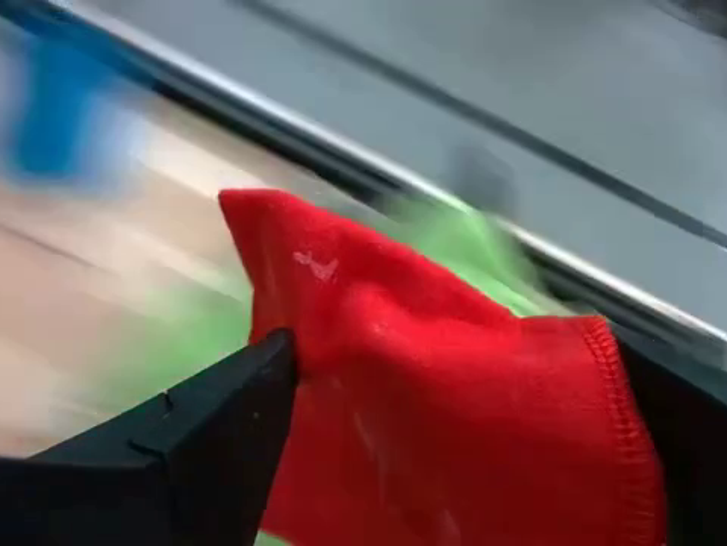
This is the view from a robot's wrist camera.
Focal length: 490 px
Is distance camera to point 26,213 smaller than 16 inches? Reply YES or NO.
YES

Distance between point 26,213 and point 532,416 please
[inches] Digits only.
13

Which sits further from the lens, point 532,416 or point 609,185?
point 609,185

Given point 364,129 and point 597,486, return the one closer to the camera.
point 597,486

So is point 273,25 further from the camera than 30 inches, would you say? Reply YES or NO.
YES

camera to point 49,94 distance pls
[inches] Digits only.
12

Tell me how far it is between point 597,486 and point 49,94. [inches] Digits only.
14

